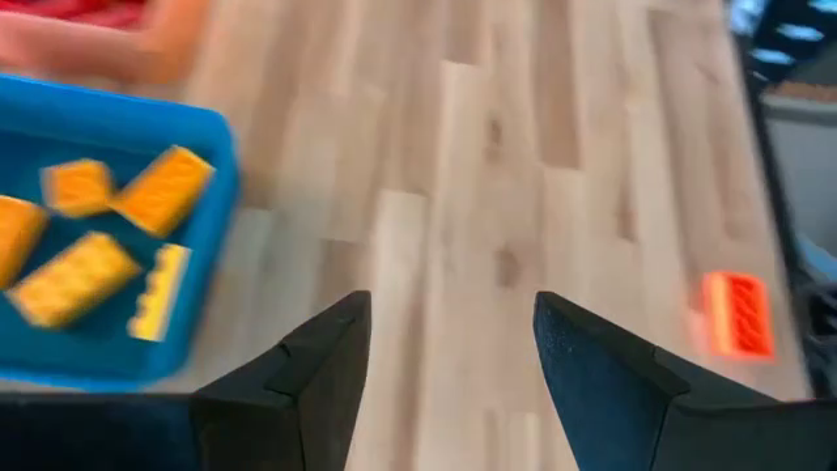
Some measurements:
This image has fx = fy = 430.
**Question:** Tell me which way, left or right, the TCP should go for the orange-red studded plastic brick at [734, 289].
**Answer:** right

**Question:** Left or right of the claw is the orange block at [154, 202]?
**Answer:** left

**Question:** How far is it, along the gripper's heading, from the fingertips to the orange-red studded plastic brick at [734, 289] (cm)? Leave out the unit.
**Answer:** 21.1

